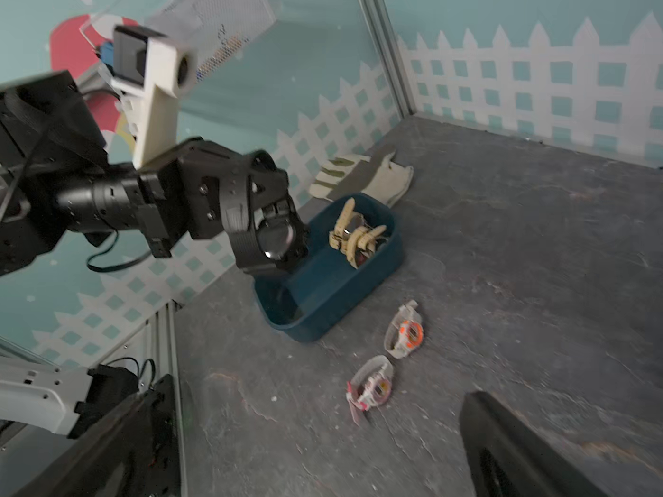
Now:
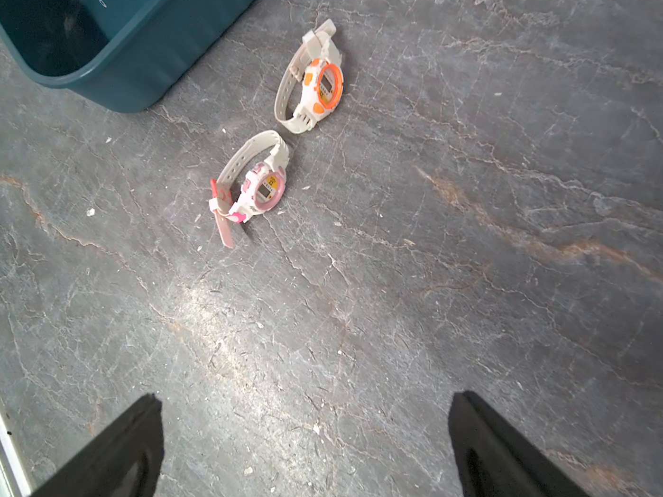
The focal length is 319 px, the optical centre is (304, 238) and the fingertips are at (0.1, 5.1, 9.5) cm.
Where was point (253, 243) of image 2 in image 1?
[371, 426]
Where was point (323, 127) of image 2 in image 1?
[413, 355]
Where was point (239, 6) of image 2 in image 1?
[366, 291]
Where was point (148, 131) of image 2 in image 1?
[312, 352]
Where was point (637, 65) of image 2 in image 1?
[602, 328]
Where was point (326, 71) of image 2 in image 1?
[412, 326]
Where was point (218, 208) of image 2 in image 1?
[351, 398]
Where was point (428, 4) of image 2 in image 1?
[469, 292]
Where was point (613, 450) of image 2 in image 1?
out of view
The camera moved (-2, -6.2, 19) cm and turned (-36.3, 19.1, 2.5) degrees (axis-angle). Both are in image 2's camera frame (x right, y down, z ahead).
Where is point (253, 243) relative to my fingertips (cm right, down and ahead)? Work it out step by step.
In image 1: (371, 426)
Lens distortion: small, but non-square pixels can throw off triangulation
Estimated depth ≈ 23.0 cm
Right of the camera = (x - centre x) · depth / focal length = (253 - 304) · 23.0 / 319 = -3.7 cm
Down from the camera = (y - centre y) · depth / focal length = (243 - 238) · 23.0 / 319 = 0.4 cm
Offset = (right, down, depth) - fingertips = (-3.7, 0.4, 23.0) - (0.1, 5.1, 9.5) = (-3.8, -4.7, 13.5) cm
Is that point where the fingertips would close? no
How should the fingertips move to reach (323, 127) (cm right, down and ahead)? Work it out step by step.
In image 1: (413, 355)
Lens distortion: small
Corrected for the turn = (413, 355) rotated by (36.3, -19.1, -2.5) degrees = (299, 141)
Shift in x = 299 - 323 = -24 px
Pixels from centre = 299 - 304 = -5 px
Depth = (focal length · move right - pixels from centre · move ahead) / shift = (319 · (-2) - (-5) · 19) / (-24) = (-638 - (-95)) / (-24) = -543 / (-24) = 22.6 cm
Right of the camera ≈ 1.3 cm
Down from the camera ≈ -7.3 cm
Offset = (right, down, depth) - fingertips = (1.3, -7.3, 22.6) - (0.1, 5.1, 9.5) = (1.2, -12.4, 13.1) cm
Is that point where the fingertips would close? no
